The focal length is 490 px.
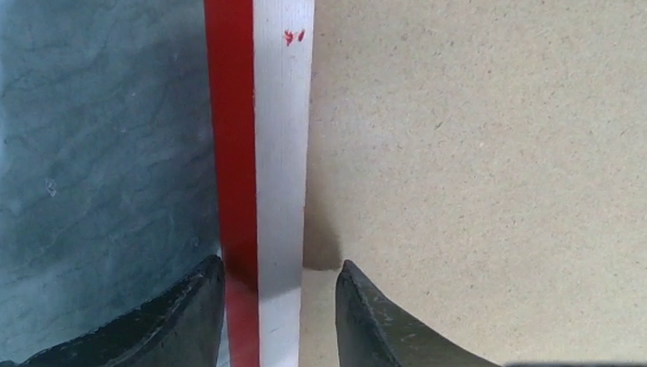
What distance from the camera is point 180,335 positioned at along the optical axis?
91 millimetres

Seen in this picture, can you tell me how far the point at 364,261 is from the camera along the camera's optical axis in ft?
0.583

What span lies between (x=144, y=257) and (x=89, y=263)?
0.015m

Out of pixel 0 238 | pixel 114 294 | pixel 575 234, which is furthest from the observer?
pixel 575 234

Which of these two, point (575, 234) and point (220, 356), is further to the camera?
point (575, 234)

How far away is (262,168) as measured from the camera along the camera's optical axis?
140mm

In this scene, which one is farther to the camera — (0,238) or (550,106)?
(550,106)

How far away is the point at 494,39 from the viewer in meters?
0.154

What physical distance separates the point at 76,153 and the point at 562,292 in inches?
8.11

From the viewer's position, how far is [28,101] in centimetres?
9.6

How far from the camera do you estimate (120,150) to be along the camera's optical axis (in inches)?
4.45

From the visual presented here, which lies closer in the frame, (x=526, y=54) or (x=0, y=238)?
(x=0, y=238)

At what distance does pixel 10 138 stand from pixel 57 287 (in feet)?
0.134

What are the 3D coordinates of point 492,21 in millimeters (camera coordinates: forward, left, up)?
(151, -50, 48)

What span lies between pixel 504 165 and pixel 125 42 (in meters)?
0.131

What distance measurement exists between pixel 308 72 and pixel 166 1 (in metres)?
0.043

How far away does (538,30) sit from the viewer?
0.518ft

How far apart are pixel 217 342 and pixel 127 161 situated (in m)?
0.054

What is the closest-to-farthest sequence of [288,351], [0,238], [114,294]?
[0,238]
[114,294]
[288,351]

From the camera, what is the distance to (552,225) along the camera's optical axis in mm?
199

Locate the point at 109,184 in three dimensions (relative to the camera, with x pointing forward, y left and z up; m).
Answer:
(0.115, 0.051, 0.000)

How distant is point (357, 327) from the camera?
9.6 cm

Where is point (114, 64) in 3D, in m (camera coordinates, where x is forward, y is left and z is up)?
(0.104, 0.044, 0.025)
